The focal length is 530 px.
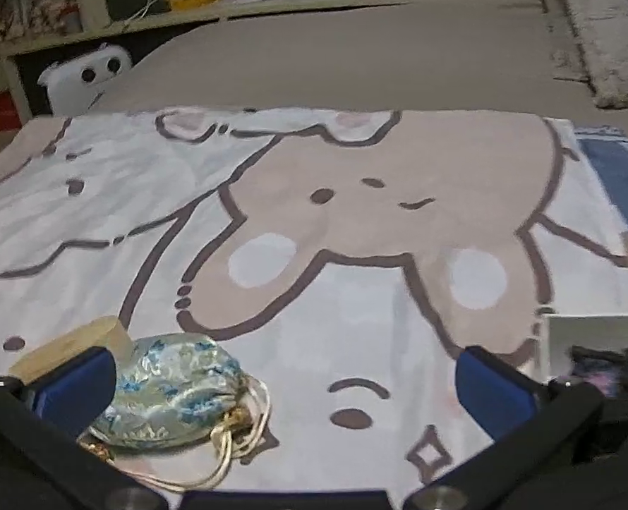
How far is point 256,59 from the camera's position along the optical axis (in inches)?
32.04

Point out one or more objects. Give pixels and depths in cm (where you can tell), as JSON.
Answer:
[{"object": "pouch", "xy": [177, 391], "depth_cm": 27.7}, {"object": "block", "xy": [71, 349]}]

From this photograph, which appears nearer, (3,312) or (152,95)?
(3,312)

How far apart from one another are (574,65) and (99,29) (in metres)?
1.057

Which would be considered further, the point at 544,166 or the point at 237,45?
the point at 237,45

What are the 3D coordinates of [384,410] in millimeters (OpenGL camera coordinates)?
(41, -90, -292)

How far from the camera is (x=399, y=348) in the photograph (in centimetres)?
32.6

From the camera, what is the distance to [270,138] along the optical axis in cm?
56.3

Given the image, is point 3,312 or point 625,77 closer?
point 3,312

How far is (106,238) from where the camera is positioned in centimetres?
45.0

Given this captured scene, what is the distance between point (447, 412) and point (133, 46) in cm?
116.6

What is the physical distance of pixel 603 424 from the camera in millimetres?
75

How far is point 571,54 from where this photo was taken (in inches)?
27.80

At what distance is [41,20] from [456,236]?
1346mm

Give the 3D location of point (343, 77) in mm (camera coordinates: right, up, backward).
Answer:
(43, 251, -715)

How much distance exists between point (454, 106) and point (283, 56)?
0.324 meters

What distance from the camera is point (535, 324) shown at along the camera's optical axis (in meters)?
0.324

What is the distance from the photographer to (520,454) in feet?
0.212
